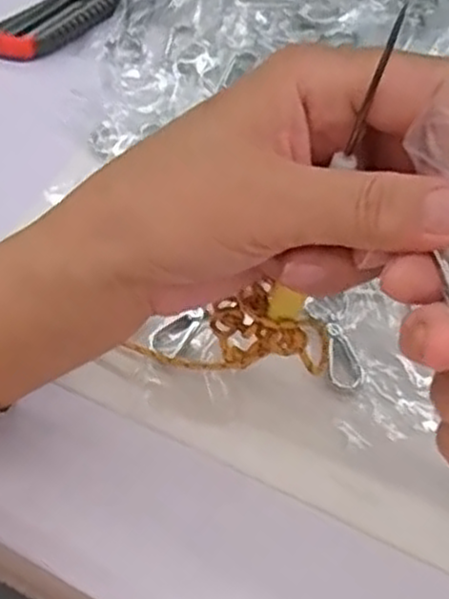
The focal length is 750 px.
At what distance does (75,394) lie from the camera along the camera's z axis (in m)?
0.341

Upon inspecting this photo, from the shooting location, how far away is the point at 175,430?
1.123 ft

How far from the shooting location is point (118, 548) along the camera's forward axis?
0.315 metres

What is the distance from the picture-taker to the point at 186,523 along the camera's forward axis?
32.2 centimetres

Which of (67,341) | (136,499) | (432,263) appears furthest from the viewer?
(136,499)

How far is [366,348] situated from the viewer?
360 mm

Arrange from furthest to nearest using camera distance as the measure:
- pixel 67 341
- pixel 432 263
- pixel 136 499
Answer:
pixel 136 499, pixel 67 341, pixel 432 263

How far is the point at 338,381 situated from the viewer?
0.353 m

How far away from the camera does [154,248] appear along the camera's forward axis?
0.835 ft

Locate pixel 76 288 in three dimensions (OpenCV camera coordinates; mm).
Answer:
(-52, -4, 264)

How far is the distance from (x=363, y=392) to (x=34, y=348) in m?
0.153

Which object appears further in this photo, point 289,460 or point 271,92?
point 289,460

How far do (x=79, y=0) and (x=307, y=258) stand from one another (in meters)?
0.308

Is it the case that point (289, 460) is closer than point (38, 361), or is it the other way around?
point (38, 361)

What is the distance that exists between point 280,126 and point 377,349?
14.8 centimetres

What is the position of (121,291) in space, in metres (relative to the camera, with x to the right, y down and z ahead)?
(-0.037, -0.003, 0.266)

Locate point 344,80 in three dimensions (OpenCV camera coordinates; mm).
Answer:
(37, -68, 245)

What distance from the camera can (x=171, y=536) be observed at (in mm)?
319

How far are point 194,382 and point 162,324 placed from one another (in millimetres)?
33

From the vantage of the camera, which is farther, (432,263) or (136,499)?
(136,499)

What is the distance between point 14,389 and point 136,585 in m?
0.097

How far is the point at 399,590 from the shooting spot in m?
0.302

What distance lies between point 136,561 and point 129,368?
3.54 inches
